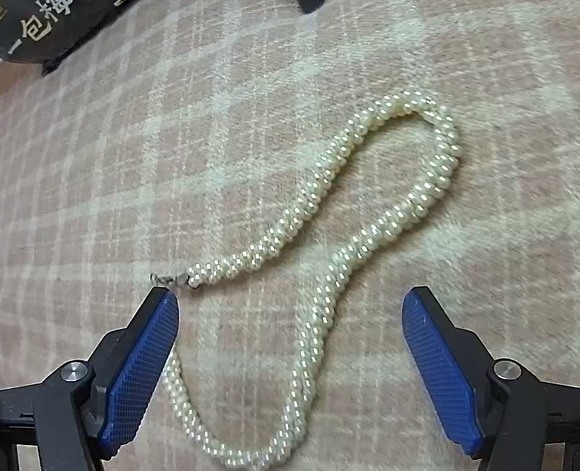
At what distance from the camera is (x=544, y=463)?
0.284ft

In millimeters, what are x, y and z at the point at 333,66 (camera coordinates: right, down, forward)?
(18, -69, 149)

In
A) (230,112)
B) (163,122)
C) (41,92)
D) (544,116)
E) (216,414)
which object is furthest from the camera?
(41,92)

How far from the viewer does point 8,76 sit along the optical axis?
0.386 metres

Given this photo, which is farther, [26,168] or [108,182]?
[26,168]

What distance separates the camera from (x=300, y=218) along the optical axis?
0.138m

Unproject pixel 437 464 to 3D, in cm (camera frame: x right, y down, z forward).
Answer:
(4.7, 7.5, 10.3)

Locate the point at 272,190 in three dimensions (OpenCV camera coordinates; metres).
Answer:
(-0.007, -0.017, 0.152)

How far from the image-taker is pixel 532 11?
0.108m

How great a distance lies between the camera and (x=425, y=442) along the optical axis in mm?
107

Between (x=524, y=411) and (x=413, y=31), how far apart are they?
0.443ft

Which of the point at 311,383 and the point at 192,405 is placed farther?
the point at 192,405

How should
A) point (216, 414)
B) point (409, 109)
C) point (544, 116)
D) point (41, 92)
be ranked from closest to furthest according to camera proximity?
1. point (544, 116)
2. point (409, 109)
3. point (216, 414)
4. point (41, 92)

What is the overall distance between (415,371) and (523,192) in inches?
2.58

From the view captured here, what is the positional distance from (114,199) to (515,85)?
204 millimetres

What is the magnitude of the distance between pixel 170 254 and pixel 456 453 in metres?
0.144

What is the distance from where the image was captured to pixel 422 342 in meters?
0.100

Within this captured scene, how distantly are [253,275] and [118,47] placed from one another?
21.5 centimetres

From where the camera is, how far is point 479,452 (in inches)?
2.47

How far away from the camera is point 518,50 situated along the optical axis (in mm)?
110

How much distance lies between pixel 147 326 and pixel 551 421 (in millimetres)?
99

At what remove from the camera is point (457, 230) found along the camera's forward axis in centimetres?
11.5

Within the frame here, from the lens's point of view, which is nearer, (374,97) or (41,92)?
(374,97)
